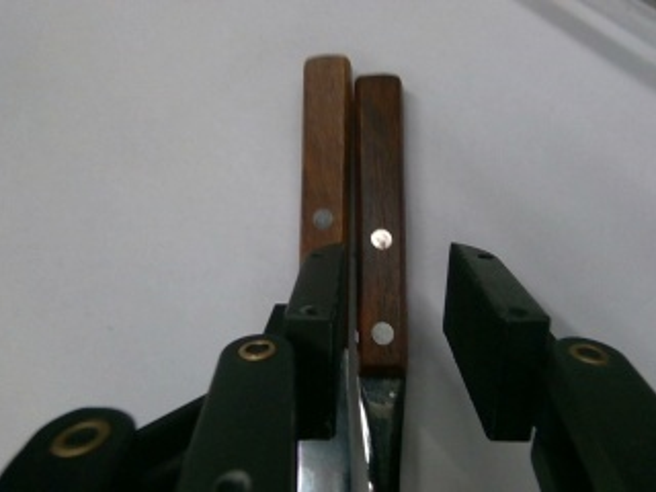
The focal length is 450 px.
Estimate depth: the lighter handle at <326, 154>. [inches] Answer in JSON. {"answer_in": 5.4}
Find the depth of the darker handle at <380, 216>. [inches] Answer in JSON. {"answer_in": 5.0}
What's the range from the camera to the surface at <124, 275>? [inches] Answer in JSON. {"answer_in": 5.8}
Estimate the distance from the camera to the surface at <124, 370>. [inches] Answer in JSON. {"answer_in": 5.3}
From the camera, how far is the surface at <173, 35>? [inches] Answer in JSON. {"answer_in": 7.1}
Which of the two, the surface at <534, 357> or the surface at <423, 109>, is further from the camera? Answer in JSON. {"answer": "surface at <423, 109>"}
